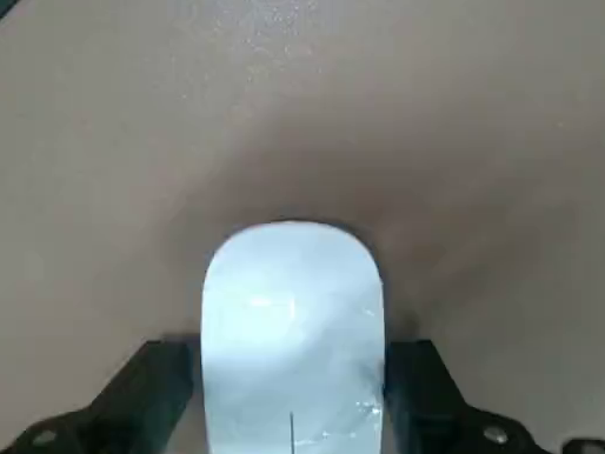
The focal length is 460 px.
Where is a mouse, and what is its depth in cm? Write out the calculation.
Location: (292, 340)
Opposite edges: (200, 354), (383, 354)
Size in the image = 383 − 200 = 183 px
Real size ≈ 5.4 cm
Distance from the camera = focal length × real size ÷ size in the image = 460 × 5.4 ÷ 183 = 13.6 cm
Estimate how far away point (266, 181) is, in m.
0.148
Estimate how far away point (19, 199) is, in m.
0.153
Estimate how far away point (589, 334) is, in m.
0.155
